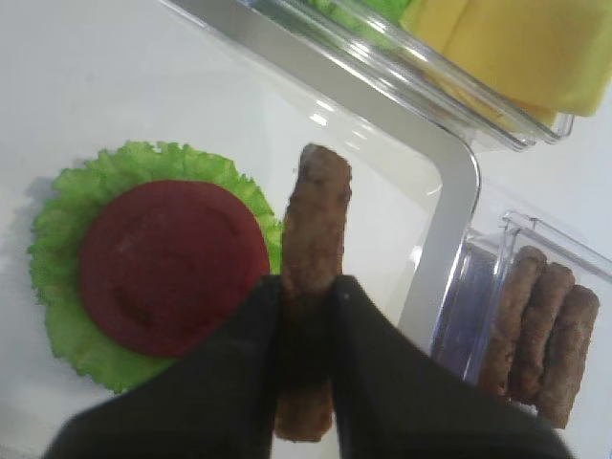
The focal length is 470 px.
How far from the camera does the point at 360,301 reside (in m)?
0.101

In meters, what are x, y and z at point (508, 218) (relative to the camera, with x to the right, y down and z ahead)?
(0.118, 0.002, 0.277)

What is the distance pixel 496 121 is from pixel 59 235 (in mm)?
232

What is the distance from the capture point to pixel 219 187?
224mm

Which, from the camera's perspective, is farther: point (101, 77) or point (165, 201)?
point (101, 77)

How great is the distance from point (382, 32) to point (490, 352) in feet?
0.581

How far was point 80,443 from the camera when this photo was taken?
5.0cm

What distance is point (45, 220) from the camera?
19.2cm

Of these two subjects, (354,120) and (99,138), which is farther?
(354,120)

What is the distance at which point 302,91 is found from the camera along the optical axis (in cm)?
27.7

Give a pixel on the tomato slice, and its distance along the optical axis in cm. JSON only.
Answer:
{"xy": [172, 263], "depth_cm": 20.7}

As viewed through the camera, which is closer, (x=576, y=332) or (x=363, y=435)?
(x=363, y=435)

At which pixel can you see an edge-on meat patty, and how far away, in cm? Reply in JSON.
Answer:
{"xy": [312, 259], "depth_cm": 11.2}

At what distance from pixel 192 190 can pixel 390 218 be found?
0.132 meters

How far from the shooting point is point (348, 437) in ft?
0.275

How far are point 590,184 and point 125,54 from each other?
0.351m

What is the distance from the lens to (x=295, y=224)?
116 mm

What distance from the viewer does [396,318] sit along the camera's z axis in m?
0.292

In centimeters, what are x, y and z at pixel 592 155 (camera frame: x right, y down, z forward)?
(22.9, -4.8, 38.0)
